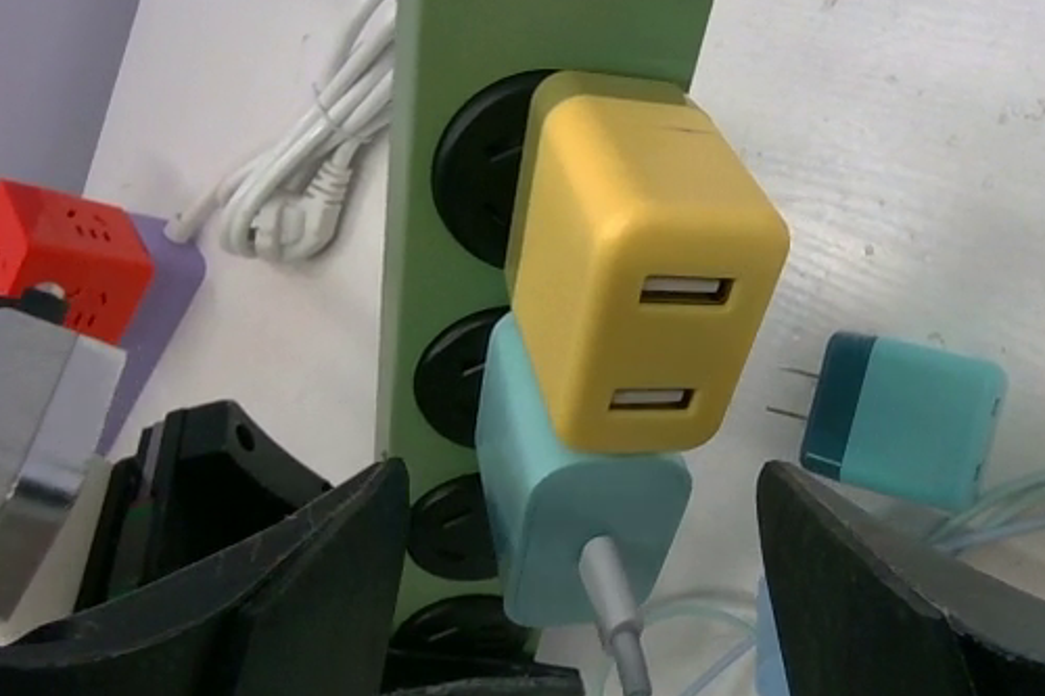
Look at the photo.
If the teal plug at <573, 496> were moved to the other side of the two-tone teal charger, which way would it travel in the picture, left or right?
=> right
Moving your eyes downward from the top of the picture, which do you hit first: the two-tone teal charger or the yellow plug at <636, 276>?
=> the yellow plug
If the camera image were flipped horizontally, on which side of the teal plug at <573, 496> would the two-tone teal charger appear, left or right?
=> left
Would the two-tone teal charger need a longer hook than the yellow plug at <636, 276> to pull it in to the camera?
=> yes
